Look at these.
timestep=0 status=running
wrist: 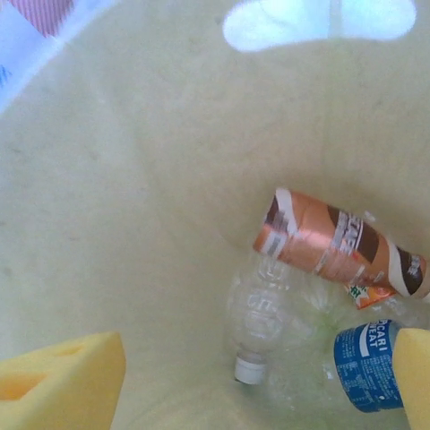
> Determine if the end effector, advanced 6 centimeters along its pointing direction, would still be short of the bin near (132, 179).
yes
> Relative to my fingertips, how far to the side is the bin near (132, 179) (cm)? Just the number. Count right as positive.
-7.0
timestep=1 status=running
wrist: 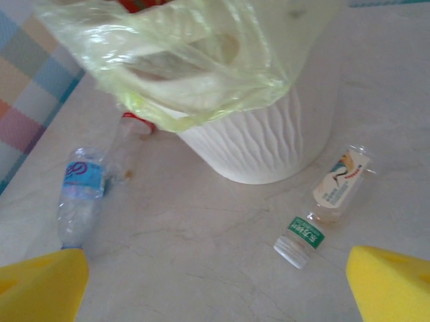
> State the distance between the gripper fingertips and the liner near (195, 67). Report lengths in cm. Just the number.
11.4
